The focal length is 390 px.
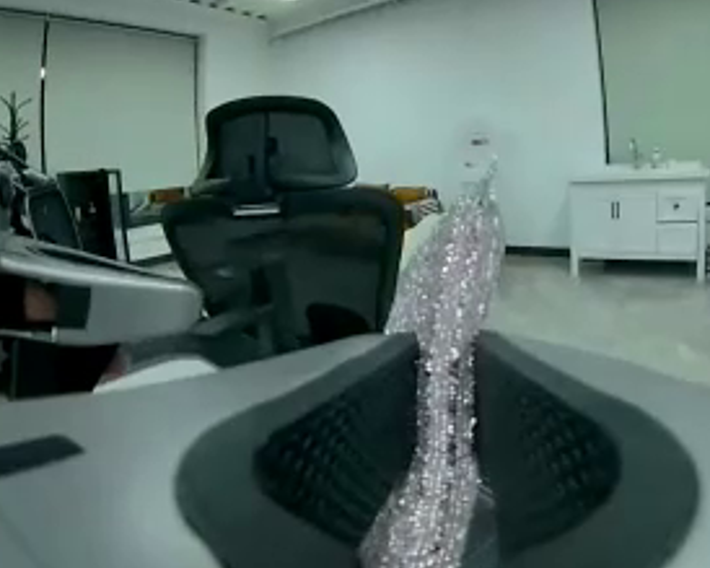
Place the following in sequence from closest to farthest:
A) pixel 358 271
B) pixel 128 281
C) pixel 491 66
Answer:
pixel 128 281 < pixel 358 271 < pixel 491 66

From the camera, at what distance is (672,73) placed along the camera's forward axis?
2.061 meters

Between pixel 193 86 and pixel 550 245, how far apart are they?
422.7 cm

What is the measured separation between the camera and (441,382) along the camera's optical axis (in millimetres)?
112

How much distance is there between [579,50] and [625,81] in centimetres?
47.5

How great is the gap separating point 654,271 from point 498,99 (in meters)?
1.933

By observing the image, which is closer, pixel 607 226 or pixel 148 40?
pixel 607 226

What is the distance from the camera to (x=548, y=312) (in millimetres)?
2233

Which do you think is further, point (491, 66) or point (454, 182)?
point (454, 182)

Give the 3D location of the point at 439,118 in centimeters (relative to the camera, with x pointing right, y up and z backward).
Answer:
(75.4, 152.3, -336.4)

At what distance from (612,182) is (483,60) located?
64.17 inches

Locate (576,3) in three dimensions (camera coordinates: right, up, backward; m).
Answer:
(1.749, 2.192, -2.244)

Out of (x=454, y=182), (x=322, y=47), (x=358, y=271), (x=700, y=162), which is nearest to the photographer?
(x=358, y=271)

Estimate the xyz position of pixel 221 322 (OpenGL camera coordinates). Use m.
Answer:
(-0.171, -0.054, -0.532)

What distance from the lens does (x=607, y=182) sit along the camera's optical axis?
2263 millimetres

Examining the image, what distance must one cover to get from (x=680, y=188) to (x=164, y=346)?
110.67 inches

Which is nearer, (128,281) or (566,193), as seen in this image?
(128,281)

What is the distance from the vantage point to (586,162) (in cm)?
267.4

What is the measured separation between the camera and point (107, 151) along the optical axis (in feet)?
12.412

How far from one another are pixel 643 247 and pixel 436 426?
9.522 ft

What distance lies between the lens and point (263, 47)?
14.541 ft

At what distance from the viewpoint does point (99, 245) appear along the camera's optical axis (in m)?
3.521

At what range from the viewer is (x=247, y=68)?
4.393 m
